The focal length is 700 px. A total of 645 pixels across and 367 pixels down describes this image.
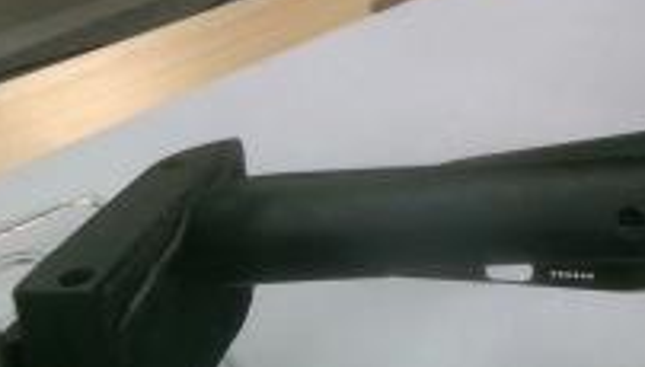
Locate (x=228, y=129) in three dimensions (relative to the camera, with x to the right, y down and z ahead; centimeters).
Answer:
(-5.2, -3.2, 41.3)

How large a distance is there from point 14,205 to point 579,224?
1.133ft

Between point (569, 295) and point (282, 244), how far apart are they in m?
0.28

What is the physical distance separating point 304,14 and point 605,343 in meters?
0.35

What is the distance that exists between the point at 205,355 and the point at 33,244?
0.945 feet

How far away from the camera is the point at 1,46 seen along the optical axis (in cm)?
167.1

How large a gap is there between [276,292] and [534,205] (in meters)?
0.26

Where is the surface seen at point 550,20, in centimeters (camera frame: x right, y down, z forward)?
(17.6, -12.6, 50.9)

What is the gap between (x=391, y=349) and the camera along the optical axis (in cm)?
31.0

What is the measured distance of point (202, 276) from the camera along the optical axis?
8.9 centimetres

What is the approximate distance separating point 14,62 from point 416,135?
1.43 m

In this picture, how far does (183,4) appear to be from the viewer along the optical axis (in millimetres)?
1831

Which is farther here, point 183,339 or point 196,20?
point 196,20

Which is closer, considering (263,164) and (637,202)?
(637,202)

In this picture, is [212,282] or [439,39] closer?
[212,282]

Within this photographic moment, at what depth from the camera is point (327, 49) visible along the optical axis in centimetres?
47.2

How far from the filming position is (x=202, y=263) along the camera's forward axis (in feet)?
0.29

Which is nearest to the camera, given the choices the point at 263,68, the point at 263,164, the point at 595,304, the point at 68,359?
the point at 68,359

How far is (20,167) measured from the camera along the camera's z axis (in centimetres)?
39.1

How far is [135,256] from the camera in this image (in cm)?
7.7

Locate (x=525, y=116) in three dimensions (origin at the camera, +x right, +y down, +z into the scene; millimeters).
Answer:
(129, -43, 427)

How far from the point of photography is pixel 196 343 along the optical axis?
0.293ft

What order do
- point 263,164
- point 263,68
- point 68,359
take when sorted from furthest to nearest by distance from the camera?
point 263,68 > point 263,164 > point 68,359
